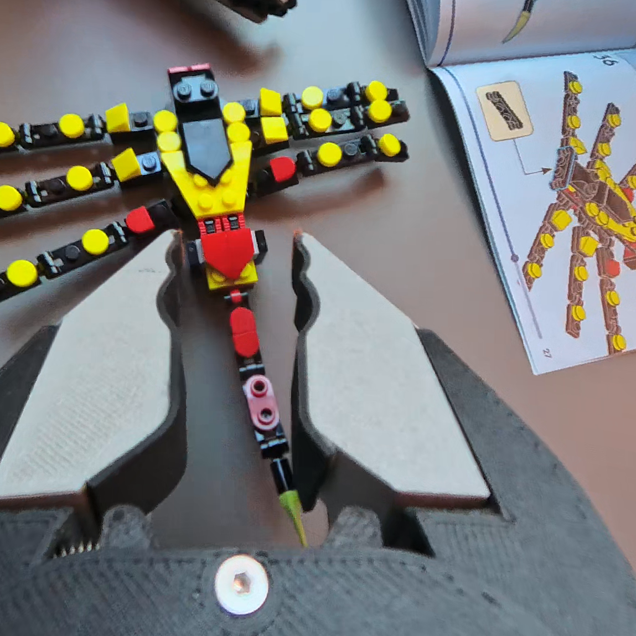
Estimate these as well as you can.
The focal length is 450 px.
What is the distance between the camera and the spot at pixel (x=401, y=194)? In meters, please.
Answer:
0.183m, roughly.
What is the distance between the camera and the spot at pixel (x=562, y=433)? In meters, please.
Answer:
0.183m, roughly.
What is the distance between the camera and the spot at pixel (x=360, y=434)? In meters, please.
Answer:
0.076m, roughly.
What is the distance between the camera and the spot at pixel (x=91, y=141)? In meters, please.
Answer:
0.146m, roughly.
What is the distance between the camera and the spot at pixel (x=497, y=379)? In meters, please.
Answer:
0.180m, roughly.
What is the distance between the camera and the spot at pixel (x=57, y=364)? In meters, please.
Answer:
0.077m, roughly.
